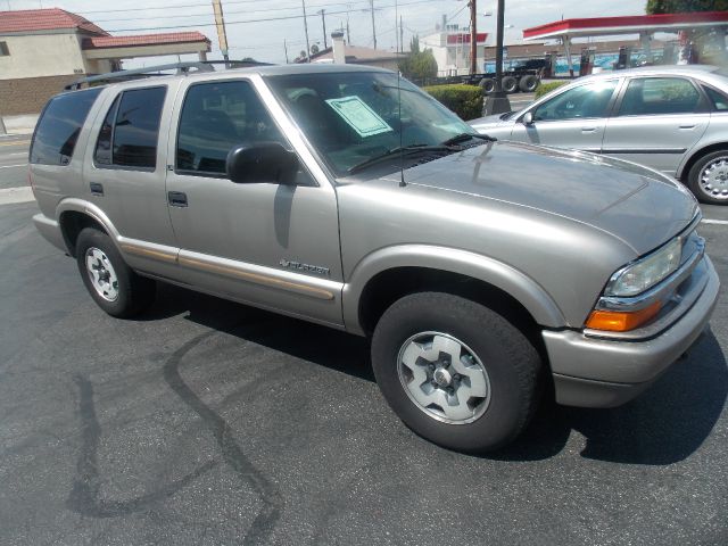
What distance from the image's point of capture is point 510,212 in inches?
92.7

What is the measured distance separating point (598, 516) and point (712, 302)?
3.72 ft

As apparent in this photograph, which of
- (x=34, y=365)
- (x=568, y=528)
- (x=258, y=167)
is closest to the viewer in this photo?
(x=568, y=528)

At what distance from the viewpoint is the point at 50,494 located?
8.71ft

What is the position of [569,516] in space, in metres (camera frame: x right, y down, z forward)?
(0.84, 1.00, 2.29)

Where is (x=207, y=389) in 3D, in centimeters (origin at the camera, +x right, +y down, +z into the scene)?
(-97, 72, 347)

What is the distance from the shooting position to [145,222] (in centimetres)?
387

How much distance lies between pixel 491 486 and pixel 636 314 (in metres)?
0.98

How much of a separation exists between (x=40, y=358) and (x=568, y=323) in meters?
3.69

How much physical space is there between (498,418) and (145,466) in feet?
5.73

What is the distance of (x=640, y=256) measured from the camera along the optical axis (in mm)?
2221

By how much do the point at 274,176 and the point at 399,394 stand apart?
4.22 feet

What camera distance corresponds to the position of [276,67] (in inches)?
135

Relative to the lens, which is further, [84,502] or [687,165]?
[687,165]

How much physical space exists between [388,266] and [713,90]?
18.8 feet

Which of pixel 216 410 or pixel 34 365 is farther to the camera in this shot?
pixel 34 365

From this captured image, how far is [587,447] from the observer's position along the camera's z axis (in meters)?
2.71

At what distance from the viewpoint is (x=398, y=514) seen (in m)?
2.38

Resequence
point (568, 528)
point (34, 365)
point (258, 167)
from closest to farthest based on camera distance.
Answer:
point (568, 528) → point (258, 167) → point (34, 365)

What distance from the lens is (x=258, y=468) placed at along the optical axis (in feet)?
8.95

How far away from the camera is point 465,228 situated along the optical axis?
239 cm

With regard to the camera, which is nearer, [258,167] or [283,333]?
[258,167]

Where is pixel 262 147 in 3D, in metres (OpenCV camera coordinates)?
(-0.51, -0.62, 2.78)
